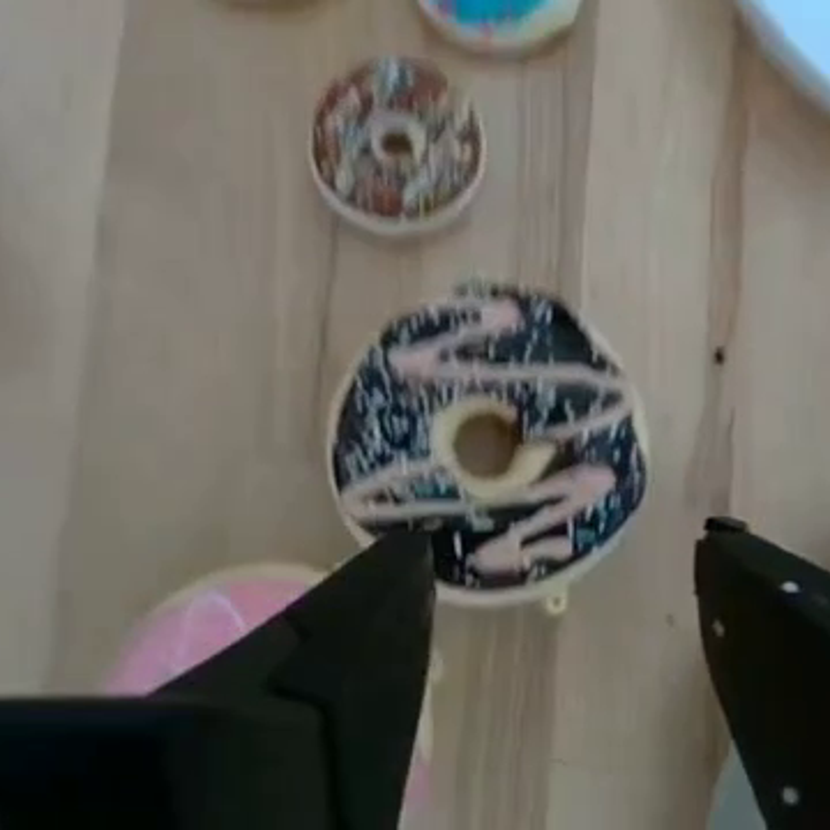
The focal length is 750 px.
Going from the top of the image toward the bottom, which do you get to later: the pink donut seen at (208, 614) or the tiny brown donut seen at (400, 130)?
the pink donut

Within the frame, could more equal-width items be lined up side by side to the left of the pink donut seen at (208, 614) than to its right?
no

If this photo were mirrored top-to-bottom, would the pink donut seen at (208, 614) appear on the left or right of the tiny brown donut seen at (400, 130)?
left

